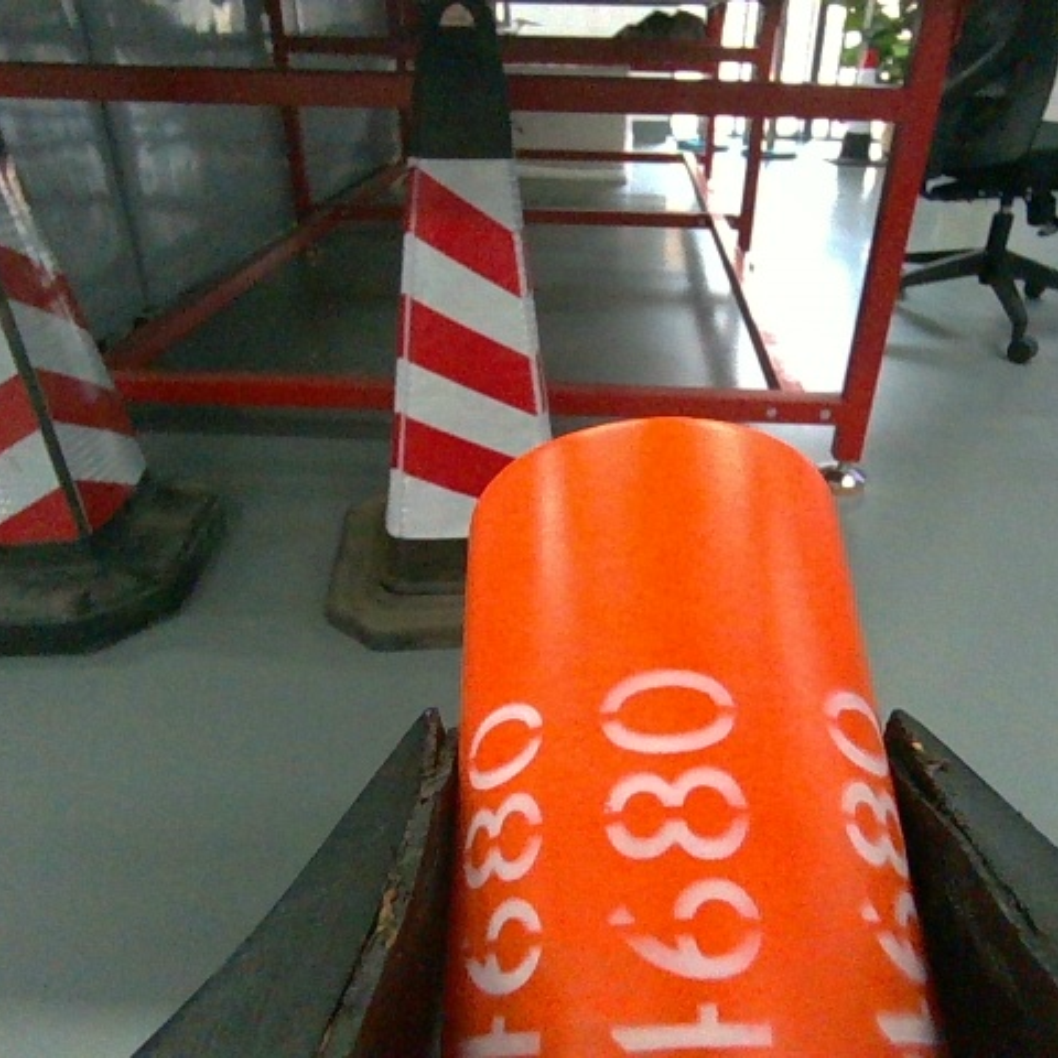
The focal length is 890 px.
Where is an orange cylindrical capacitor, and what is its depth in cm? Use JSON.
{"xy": [673, 770], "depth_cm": 7.1}
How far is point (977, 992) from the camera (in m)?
0.07
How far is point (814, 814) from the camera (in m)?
0.07
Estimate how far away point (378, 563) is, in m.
1.12
